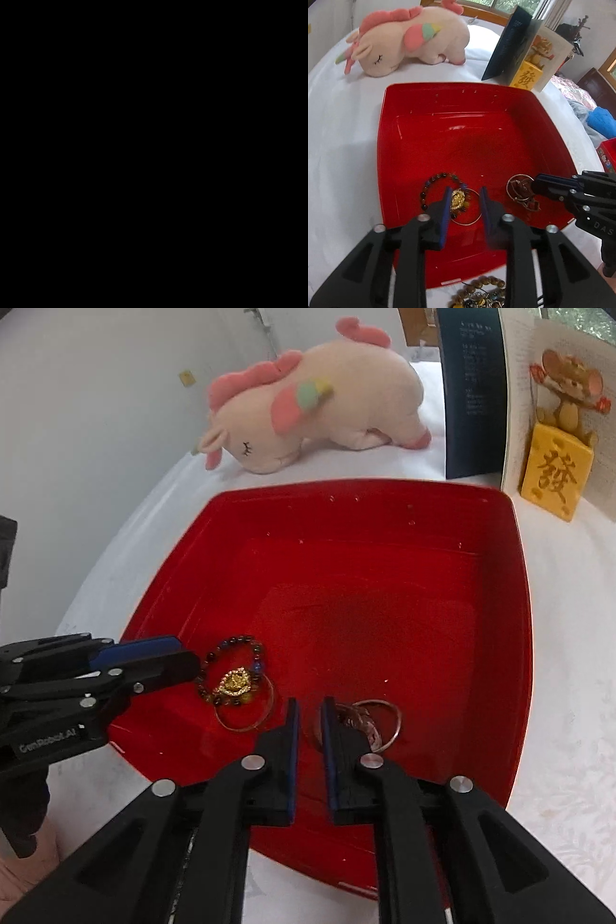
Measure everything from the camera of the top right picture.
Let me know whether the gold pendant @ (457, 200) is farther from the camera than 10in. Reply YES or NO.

NO

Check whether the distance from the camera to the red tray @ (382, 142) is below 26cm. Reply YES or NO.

YES

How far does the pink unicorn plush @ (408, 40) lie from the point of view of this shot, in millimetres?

It's roughly 193mm from the lens.

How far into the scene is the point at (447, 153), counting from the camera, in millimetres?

Looks like 210mm.

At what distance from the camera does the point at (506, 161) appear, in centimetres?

Somewhere near 22.8cm.

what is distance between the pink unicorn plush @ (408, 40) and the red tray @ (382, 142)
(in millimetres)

It's about 204mm.

